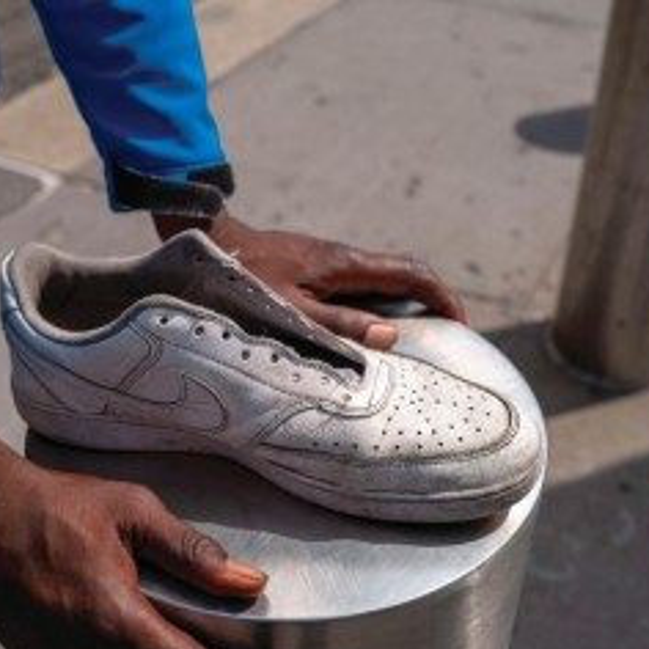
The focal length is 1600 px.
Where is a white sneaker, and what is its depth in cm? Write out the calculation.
Position in the image: (254, 386)
Edge pixels: (6, 303), (534, 479)
Apparent span = √((534 − 6)² + (479 − 303)²) = 557 px
Real span ≈ 28.5 cm
Depth = focal length × real span ÷ apparent span = 1600 × 28.5 ÷ 557 = 81.9 cm
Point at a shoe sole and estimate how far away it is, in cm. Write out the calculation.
Position in the image: (270, 471)
Edge pixels: (23, 416), (512, 504)
Apparent span = √((512 − 23)² + (504 − 416)²) = 497 px
Real span ≈ 26.0 cm
Depth = focal length × real span ÷ apparent span = 1600 × 26.0 ÷ 497 = 83.7 cm
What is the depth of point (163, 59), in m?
0.921
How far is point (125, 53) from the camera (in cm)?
91.1
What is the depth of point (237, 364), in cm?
81.5
